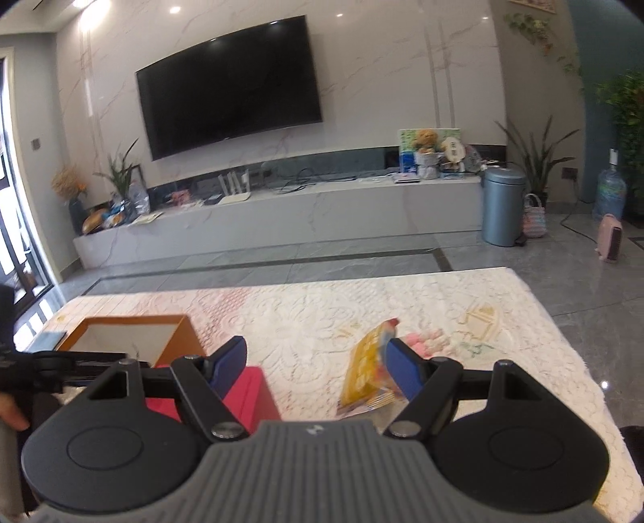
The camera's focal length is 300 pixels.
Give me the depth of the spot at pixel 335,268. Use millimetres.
Its depth is about 1438 millimetres.
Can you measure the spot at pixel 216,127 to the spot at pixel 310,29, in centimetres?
Around 83 centimetres, point to point.
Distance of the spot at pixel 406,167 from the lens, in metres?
I'd estimate 1.67 metres.
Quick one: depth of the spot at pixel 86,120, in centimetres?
Somewhere near 164 centimetres.
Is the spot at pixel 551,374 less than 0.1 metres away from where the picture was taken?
no
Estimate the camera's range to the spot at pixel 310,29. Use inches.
The depth is 52 inches.
